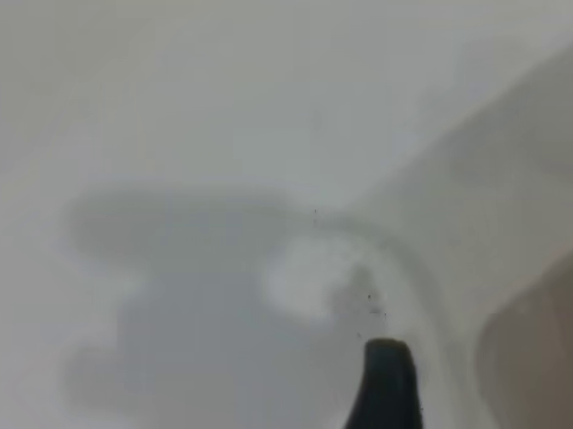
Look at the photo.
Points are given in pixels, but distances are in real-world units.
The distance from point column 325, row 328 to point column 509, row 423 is 10.0 centimetres.
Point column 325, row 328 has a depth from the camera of 34.7 centimetres.
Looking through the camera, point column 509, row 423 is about 35.0 centimetres away.
